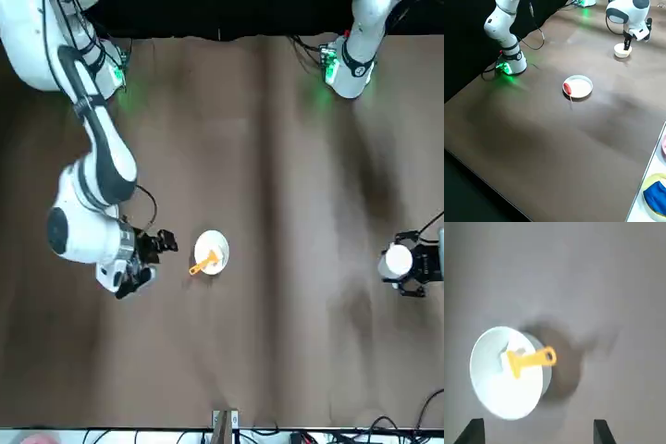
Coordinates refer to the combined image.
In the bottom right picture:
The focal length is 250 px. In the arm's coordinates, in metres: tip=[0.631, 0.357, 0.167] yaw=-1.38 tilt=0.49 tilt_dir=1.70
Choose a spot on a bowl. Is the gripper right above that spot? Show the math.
Bowl: pixel (507, 374)
Going straight down, the gripper lands at: (609, 374)
Offset right in the image ≈ -0.145 m
Offset up in the image ≈ -0.012 m
Image right, in the arm's axes = (cos(yaw), sin(yaw)) = (cos(-1.38), sin(-1.38)) = (0.190, -0.982)
Image up, in the arm's axes = (-sin(yaw), cos(yaw)) = (0.982, 0.190)
Move = offset right * image right + offset up * image up = -0.145 * (0.190, -0.982) + (-0.012) * (0.982, 0.190) = (-0.039, 0.140) m
Target = tip + move = (0.631, 0.357) + (-0.039, 0.140) = (0.592, 0.497) m
Length of the move = sqrt((-0.039)^2 + 0.140^2) = 0.145 m
Lined up (within 0.02 m)? 0.145 >= 0.02, so no
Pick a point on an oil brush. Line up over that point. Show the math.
Oil brush: pixel (530, 358)
Going straight down, the gripper lands at: (609, 374)
Offset right in the image ≈ -0.083 m
Offset up in the image ≈ 0.021 m
Image right, in the arm's axes = (cos(yaw), sin(yaw)) = (cos(-1.38), sin(-1.38)) = (0.190, -0.982)
Image up, in the arm's axes = (-sin(yaw), cos(yaw)) = (0.982, 0.190)
Move = offset right * image right + offset up * image up = -0.083 * (0.190, -0.982) + 0.021 * (0.982, 0.190) = (0.005, 0.085) m
Target = tip + move = (0.631, 0.357) + (0.005, 0.085) = (0.636, 0.442) m
Length of the move = sqrt(0.005^2 + 0.085^2) = 0.085 m
Lined up already (within 0.02 m)? 0.085 >= 0.02, so no
